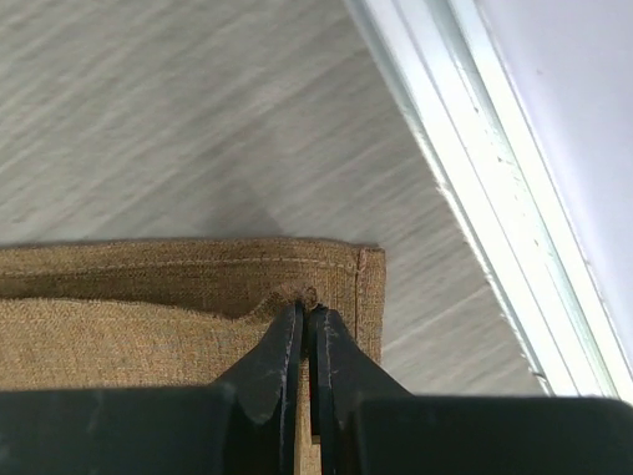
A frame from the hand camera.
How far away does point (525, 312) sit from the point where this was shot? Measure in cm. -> About 19.3cm.
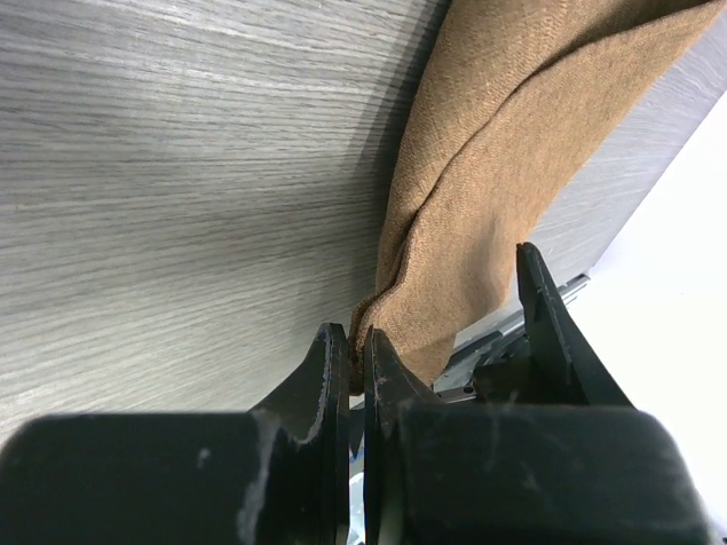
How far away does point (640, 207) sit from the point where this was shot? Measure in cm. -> About 73.9cm.
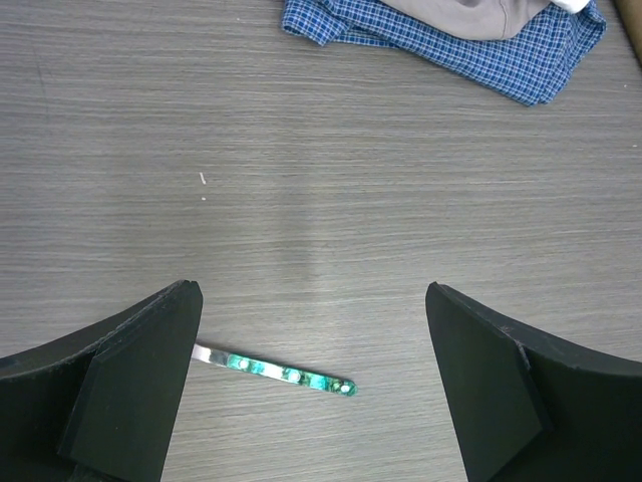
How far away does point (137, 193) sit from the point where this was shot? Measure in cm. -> About 32.7cm.
